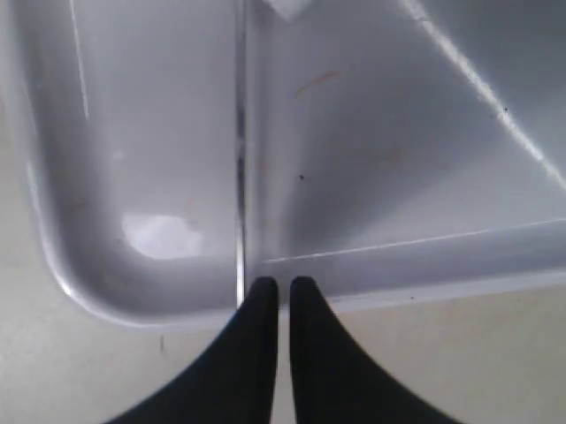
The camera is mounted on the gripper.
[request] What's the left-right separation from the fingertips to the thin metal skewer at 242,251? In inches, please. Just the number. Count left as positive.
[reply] 0.5
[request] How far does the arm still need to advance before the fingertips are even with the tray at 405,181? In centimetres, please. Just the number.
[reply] 2.8
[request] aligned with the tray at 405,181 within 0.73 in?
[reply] No.
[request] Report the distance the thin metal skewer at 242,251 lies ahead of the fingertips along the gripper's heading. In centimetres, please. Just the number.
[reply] 1.8
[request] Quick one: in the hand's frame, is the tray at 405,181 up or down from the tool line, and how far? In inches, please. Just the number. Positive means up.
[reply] 1.1
